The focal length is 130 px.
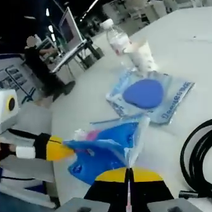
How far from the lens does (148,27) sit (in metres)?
0.730

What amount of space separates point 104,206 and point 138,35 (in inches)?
32.94

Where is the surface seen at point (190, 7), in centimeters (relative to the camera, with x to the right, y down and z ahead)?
(165.5, -212.3, 170.7)

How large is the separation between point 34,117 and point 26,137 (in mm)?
408

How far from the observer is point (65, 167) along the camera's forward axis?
28.5cm

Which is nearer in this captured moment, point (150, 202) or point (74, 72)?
point (150, 202)

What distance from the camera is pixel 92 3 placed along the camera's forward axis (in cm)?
408.2

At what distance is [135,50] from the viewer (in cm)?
28.6

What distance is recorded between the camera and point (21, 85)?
3.344m

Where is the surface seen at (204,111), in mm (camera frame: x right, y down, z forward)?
(153, 9, 163)

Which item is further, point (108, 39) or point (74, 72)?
point (74, 72)

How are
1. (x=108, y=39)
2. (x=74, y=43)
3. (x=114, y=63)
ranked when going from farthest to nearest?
(x=74, y=43)
(x=114, y=63)
(x=108, y=39)

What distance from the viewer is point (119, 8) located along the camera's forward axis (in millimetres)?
4229

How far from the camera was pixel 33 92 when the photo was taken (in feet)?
12.590

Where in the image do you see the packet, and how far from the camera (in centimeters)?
(104,150), 15.1 centimeters

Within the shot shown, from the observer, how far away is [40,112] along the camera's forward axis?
60.7 centimetres

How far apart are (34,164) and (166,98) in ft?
1.253

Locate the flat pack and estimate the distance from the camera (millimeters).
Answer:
[150,96], 249 millimeters

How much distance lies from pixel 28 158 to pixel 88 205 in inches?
6.28
